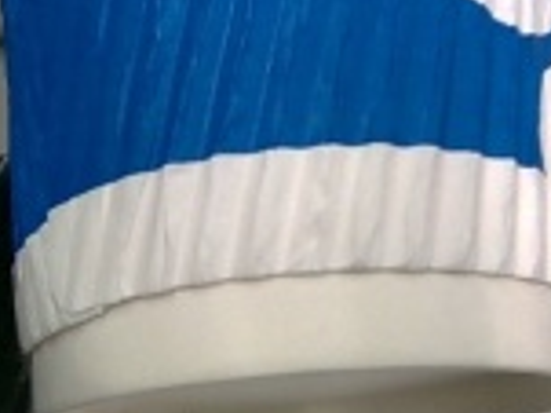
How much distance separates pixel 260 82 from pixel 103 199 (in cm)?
1.9

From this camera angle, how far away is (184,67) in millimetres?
75

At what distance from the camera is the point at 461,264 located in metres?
0.07

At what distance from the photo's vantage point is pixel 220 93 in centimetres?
7.4

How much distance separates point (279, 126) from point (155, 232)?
0.01 metres

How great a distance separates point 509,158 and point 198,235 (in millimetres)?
31

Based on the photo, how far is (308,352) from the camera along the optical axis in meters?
0.07

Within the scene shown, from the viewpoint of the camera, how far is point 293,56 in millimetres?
74

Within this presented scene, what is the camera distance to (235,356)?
0.07 meters

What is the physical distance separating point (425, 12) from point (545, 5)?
1.7 cm

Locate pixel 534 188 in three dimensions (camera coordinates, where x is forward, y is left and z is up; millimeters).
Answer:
(80, -25, 2)

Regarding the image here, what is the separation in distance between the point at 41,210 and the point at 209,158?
0.02 meters

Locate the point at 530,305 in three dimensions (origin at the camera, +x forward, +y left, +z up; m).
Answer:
(0.078, -0.024, -0.010)

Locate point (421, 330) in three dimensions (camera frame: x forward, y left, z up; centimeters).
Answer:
(7.2, -1.3, -1.1)

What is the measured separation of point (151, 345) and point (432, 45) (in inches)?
1.52

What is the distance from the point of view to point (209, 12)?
0.247 ft

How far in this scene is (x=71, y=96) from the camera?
0.258ft

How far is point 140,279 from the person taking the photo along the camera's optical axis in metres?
0.07
